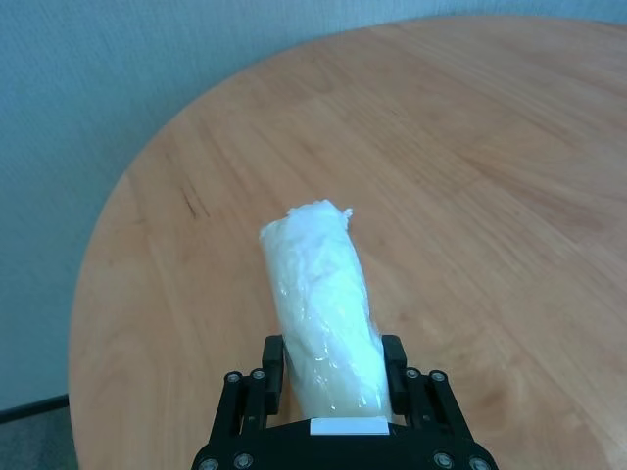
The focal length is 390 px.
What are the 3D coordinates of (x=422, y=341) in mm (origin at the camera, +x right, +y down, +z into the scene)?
(58, 53, 197)

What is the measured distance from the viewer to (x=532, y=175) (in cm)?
26.8

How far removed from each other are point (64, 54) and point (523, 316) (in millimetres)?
489

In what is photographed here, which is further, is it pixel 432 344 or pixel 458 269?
pixel 458 269

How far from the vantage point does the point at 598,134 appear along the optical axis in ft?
0.95

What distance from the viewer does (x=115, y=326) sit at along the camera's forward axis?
0.22 m

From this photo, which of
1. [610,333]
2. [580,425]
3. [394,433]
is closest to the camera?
[394,433]

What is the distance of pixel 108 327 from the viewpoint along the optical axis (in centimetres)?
21.7

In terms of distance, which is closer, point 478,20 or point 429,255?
point 429,255

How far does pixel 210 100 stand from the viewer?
376mm

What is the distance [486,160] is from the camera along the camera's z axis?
28.3cm

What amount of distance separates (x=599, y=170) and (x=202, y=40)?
0.40 meters

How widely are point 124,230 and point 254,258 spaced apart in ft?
0.33

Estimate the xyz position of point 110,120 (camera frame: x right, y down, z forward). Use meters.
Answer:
(-0.245, -0.146, 0.471)

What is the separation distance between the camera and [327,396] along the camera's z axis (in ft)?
0.47

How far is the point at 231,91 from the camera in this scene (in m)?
0.38

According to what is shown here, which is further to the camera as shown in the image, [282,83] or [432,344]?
[282,83]

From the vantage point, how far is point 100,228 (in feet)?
0.89

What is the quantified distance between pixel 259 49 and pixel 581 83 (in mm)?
332

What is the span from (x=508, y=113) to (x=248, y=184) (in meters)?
0.22

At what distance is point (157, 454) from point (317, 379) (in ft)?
0.28

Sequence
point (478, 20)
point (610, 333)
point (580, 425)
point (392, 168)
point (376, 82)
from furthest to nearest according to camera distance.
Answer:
point (478, 20) > point (376, 82) > point (392, 168) > point (610, 333) > point (580, 425)

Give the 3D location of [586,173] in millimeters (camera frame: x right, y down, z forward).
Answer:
(193, -45, 265)
